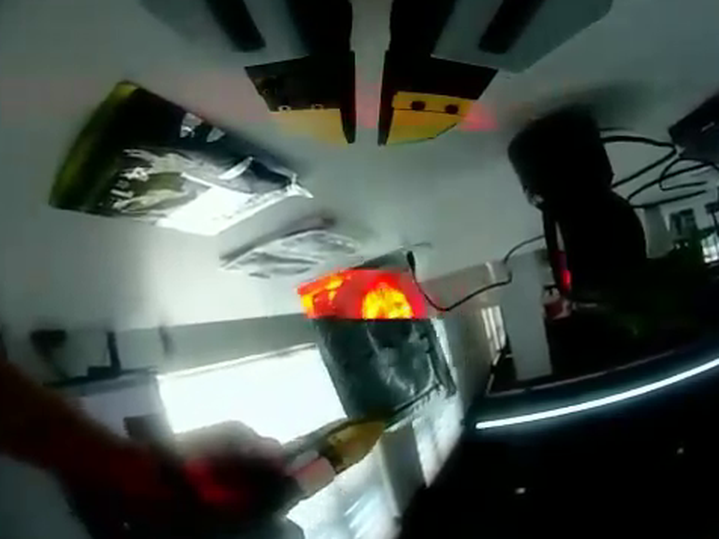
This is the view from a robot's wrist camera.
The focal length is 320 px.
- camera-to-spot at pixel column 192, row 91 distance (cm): 11.3
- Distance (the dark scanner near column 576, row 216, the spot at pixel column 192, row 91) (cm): 23.5
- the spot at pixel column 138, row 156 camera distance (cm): 13.4
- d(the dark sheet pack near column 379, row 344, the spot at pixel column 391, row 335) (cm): 1.5
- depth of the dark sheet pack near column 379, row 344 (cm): 26.7
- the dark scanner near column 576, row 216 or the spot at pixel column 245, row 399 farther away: spot at pixel column 245, row 399
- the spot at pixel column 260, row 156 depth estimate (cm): 18.0
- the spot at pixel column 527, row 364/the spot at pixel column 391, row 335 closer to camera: spot at pixel column 391, row 335
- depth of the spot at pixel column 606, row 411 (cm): 269.6
